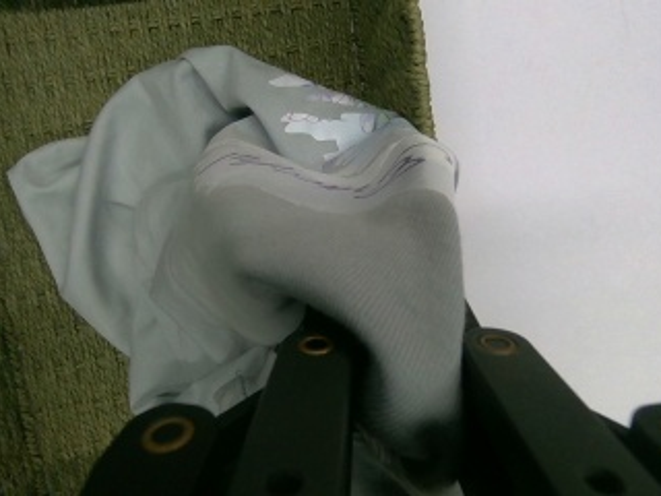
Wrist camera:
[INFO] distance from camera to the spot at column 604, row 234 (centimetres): 32.3
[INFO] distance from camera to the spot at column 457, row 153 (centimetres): 30.8
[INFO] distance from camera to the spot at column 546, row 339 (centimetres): 32.5
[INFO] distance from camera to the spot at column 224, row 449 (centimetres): 6.2
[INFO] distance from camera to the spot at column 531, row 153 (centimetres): 31.3
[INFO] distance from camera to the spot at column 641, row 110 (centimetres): 31.9
